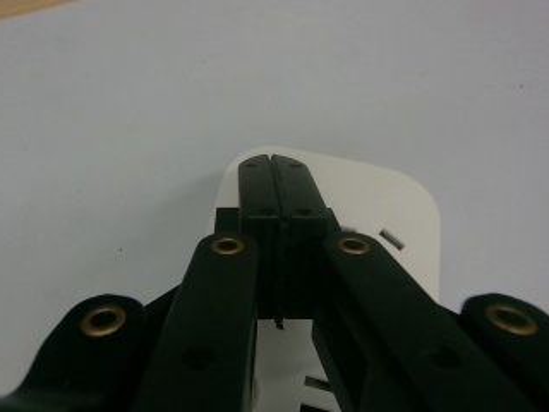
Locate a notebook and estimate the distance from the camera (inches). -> not found
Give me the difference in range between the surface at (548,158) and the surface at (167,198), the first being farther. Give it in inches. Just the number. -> 0.9
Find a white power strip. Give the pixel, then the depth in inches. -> (404,210), 4.6 inches
